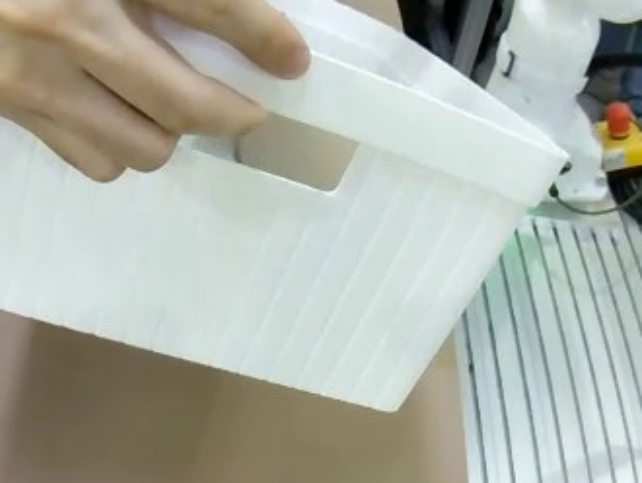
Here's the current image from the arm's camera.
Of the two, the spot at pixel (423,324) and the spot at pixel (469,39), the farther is the spot at pixel (469,39).
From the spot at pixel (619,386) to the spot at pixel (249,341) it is 58.4 cm.
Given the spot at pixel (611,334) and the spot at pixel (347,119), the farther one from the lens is the spot at pixel (611,334).
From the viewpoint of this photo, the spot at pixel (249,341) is 32.5 cm away.
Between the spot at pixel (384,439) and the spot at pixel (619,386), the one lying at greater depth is the spot at pixel (619,386).
